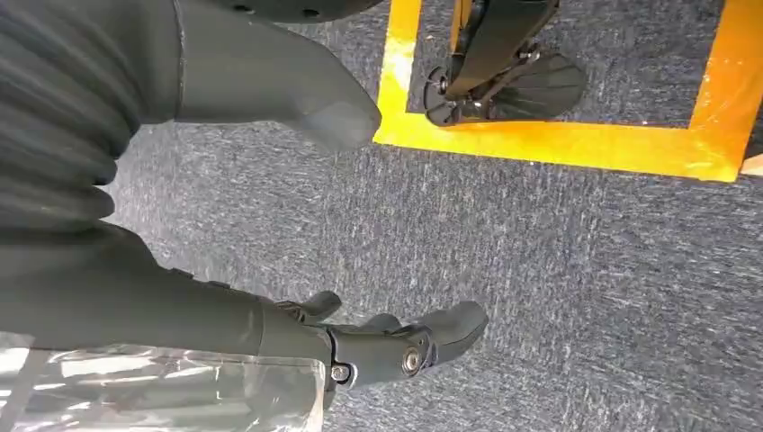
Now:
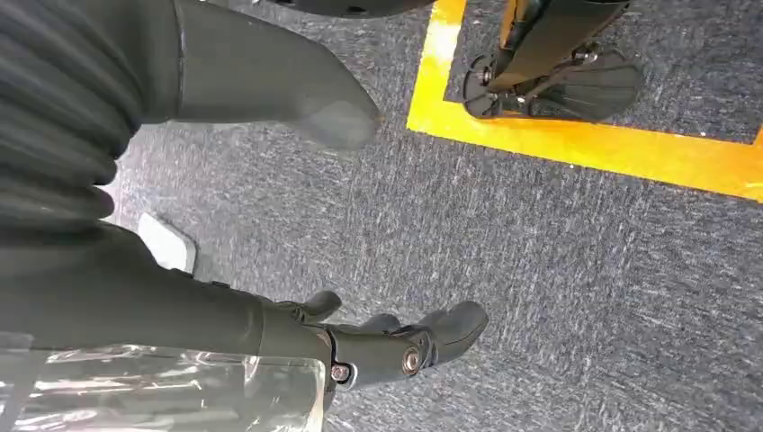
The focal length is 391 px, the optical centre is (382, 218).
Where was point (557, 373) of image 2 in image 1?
[540, 364]
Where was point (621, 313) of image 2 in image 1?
[593, 298]
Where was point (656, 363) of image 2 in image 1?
[630, 342]
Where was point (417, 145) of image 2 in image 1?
[384, 157]
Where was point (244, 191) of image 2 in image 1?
[217, 218]
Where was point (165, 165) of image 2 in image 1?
[133, 200]
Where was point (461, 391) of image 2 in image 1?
[450, 396]
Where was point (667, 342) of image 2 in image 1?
[637, 321]
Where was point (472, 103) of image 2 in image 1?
[434, 113]
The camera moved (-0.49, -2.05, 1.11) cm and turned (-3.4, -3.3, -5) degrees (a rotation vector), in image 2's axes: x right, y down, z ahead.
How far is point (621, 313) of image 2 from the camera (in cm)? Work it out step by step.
In image 1: (593, 298)
Lens distortion: small
With the camera's turn undone = (593, 298) rotated by (3.4, 3.3, 5) degrees = (613, 296)
Disparity in y = 296 − 313 = -17 px
Pixels from centre = 296 − 218 = 78 px
Depth = (focal length × move down − pixels from centre × move ahead) ÷ disparity = (391 × (-2.05) − 78 × 1.11) ÷ (-17) = (-801.55 − 86.58) ÷ (-17) = -888.13 ÷ (-17) = 52.2 cm
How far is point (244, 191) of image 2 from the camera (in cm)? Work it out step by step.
In image 1: (217, 218)
Lens distortion: small
With the camera's turn undone = (217, 218) rotated by (3.4, 3.3, 5) degrees = (244, 182)
Disparity in y = 182 − 191 = -9 px, too small to triangulate
Estimated depth ≈ 92.4 cm
